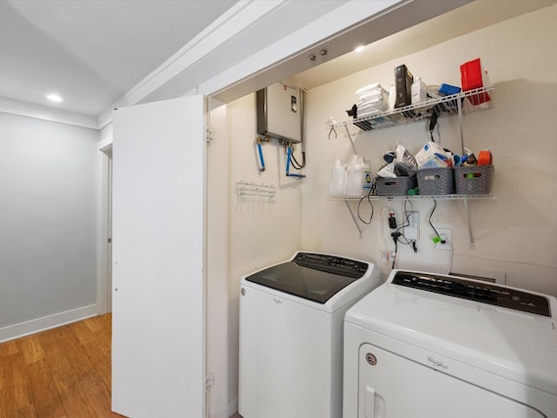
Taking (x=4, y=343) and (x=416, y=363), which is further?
(x=4, y=343)

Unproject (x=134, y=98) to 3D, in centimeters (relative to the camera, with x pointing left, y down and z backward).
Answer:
(132, -101, -232)

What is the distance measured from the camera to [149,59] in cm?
186

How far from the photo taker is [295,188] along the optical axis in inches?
88.5

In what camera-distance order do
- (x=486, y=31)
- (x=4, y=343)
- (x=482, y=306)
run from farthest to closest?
(x=4, y=343), (x=486, y=31), (x=482, y=306)

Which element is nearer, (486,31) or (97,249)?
(486,31)

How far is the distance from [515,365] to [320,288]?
2.75ft

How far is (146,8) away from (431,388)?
7.30 ft

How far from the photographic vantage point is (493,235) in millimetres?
1483

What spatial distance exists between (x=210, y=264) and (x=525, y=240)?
1770mm

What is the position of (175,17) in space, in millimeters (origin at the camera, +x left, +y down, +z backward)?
(581, -1083, -1429)

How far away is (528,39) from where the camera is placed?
1.37 metres

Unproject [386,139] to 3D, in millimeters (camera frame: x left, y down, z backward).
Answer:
(-789, -509, -1873)

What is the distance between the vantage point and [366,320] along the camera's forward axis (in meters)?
1.15

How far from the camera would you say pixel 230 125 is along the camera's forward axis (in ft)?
5.67

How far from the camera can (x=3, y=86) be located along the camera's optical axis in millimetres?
2278

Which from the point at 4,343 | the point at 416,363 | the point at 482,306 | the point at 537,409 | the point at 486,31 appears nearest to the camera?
the point at 537,409

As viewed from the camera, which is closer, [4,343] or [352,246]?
[352,246]

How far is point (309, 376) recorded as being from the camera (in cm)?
133

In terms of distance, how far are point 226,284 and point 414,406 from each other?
113 centimetres

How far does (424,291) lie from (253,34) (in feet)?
5.44

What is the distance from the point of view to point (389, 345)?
1.07 meters

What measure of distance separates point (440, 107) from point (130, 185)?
2.02 metres
